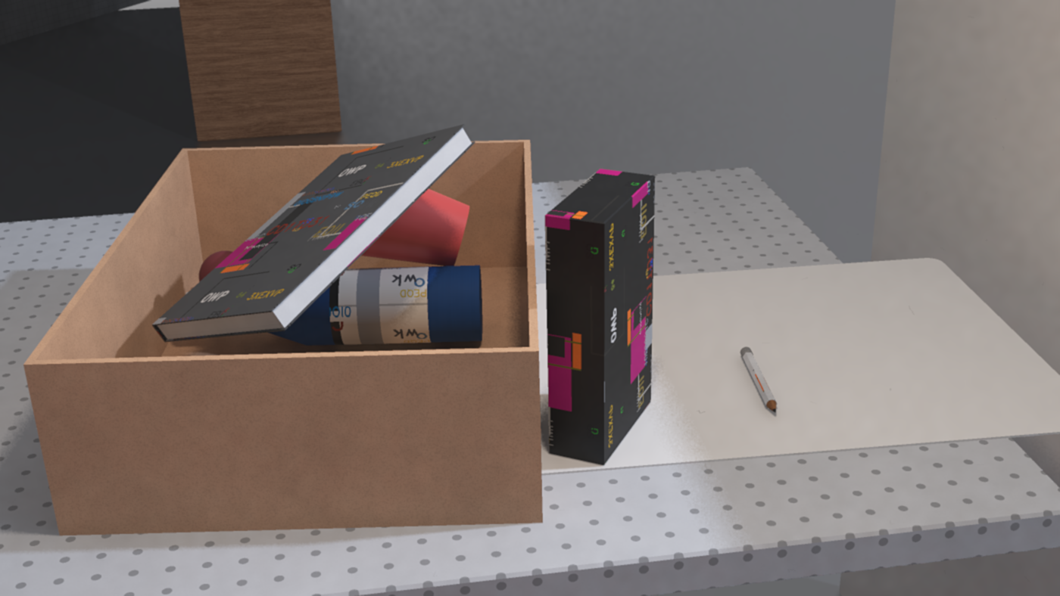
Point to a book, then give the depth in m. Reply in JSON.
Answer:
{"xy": [313, 239], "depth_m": 0.874}

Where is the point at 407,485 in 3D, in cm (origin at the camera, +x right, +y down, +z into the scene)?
(-7.5, 11.5, 78.9)

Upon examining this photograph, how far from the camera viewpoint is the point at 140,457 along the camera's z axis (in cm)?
77.8

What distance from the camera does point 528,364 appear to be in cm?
75.5

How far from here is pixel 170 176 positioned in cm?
105.5

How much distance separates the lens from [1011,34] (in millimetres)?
1132

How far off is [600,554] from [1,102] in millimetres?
3608

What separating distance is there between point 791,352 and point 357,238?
1.178 feet

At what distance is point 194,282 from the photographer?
44.23 inches

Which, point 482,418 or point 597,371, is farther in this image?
point 597,371

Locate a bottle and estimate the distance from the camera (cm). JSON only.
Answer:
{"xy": [394, 308], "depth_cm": 98.9}

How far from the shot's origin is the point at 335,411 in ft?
2.515

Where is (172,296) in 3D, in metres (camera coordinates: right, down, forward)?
(-0.291, -0.001, 1.050)

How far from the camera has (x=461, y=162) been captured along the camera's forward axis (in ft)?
3.664

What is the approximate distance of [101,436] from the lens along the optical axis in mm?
772

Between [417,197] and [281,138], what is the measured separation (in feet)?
8.895

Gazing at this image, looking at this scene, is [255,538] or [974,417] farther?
[974,417]

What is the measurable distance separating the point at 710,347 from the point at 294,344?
1.079ft

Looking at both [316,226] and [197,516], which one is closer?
[197,516]
